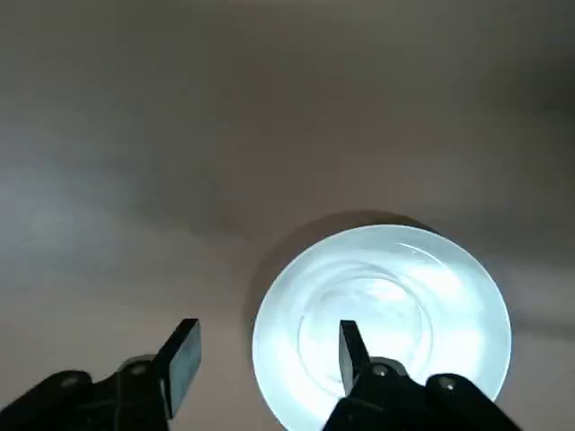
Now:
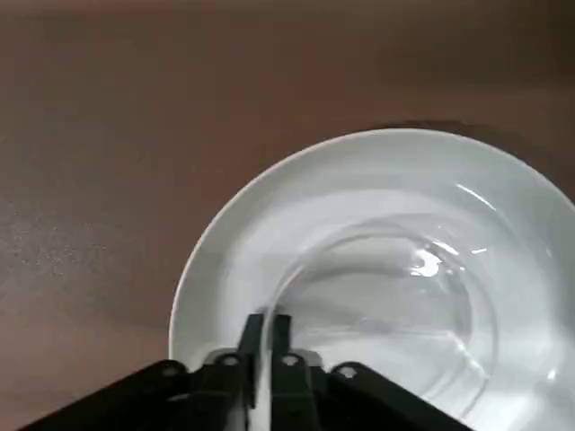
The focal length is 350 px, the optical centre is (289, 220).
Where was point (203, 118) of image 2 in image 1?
[294, 195]
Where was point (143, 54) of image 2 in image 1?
[266, 153]
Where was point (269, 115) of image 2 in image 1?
[332, 200]
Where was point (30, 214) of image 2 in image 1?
[179, 232]
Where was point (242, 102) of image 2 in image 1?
[318, 190]
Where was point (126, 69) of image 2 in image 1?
[255, 160]
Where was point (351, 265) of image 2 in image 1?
[365, 294]
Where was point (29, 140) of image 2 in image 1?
[188, 189]
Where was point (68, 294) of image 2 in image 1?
[191, 283]
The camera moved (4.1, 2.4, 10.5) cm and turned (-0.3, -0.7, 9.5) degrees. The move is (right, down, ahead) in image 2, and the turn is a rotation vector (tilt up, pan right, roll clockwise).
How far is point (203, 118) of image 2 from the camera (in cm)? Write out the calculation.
Same point in image 1: (294, 195)
Lens distortion: small
Without the rotation = (294, 195) rotated by (0.3, 0.7, -9.5) degrees = (294, 192)
Disparity in x = 294 - 203 = 91 px
Pixels from centre = 294 - 289 = 5 px
Depth = (focal length · move right - pixels from centre · move ahead) / disparity = (350 · 4.1 - 5 · 10.5) / 91 = (1435 - 52.5) / 91 = 1382.5 / 91 = 15.2 cm
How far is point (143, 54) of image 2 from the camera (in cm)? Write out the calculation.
Same point in image 1: (266, 153)
Lens distortion: small
Without the rotation = (266, 153) rotated by (0.3, 0.7, -9.5) degrees = (259, 156)
Disparity in x = 259 - 143 = 116 px
Pixels from centre = 259 - 289 = -30 px
Depth = (focal length · move right - pixels from centre · move ahead) / disparity = (350 · 4.1 - (-30) · 10.5) / 116 = (1435 - (-315)) / 116 = 1750 / 116 = 15.1 cm
